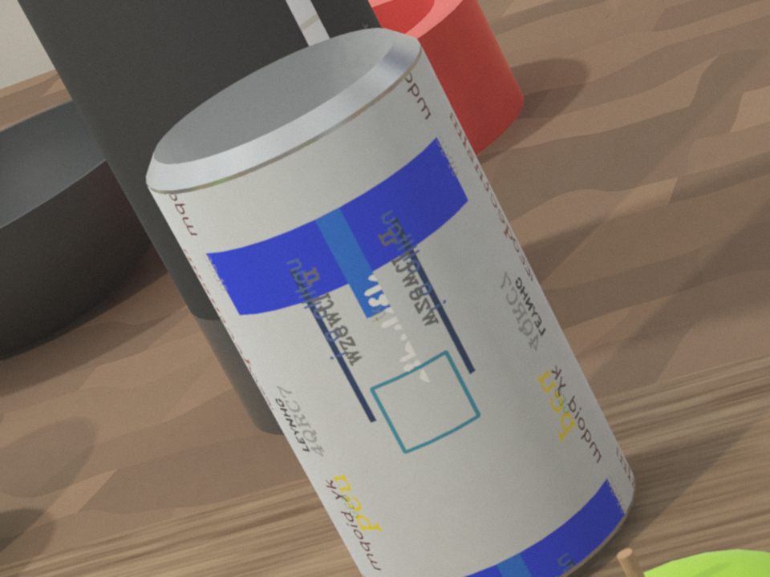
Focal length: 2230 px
Give me the range from the camera to pixel (599, 86). Give it in inches. Digits only.
31.7
At what distance from the camera does pixel (366, 454) appear (inches)? Digits only.
18.7
What's the distance from my viewpoint to the can at pixel (393, 316) (inches)? Digits only.
18.2
Camera-to-pixel (65, 95) range (inches)? Digits only.
48.9
Which one is farther, camera-wise: pixel (76, 90) or pixel (439, 151)?
pixel (76, 90)
